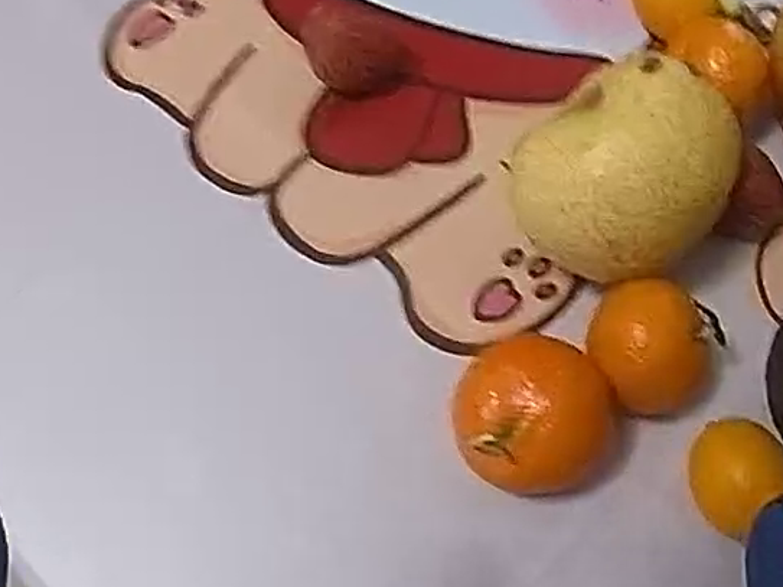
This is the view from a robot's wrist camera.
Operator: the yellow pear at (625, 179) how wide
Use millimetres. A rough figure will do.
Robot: ~69 mm
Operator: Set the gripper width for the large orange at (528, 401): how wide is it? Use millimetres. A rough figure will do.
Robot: ~45 mm
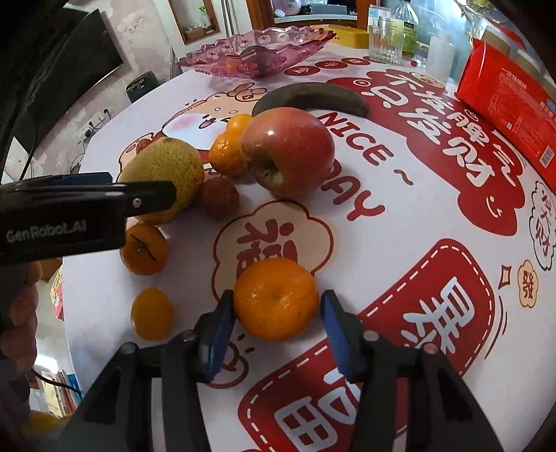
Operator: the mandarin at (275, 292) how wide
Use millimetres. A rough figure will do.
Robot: ~44 mm
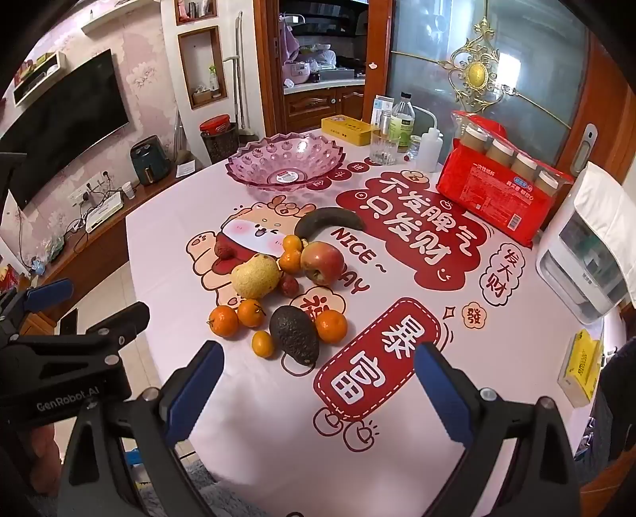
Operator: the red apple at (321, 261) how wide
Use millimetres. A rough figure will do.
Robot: ~65 mm
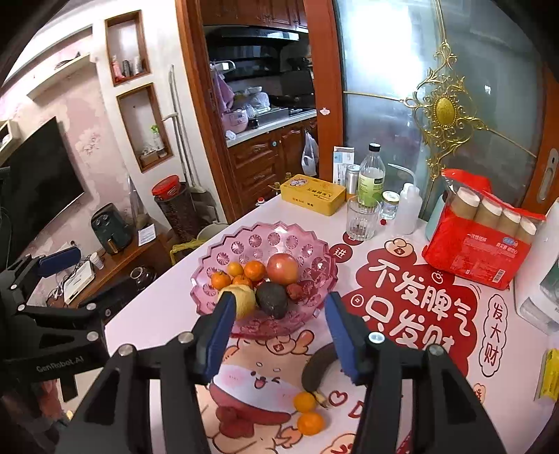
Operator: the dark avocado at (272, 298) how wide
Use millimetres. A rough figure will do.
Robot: ~61 mm
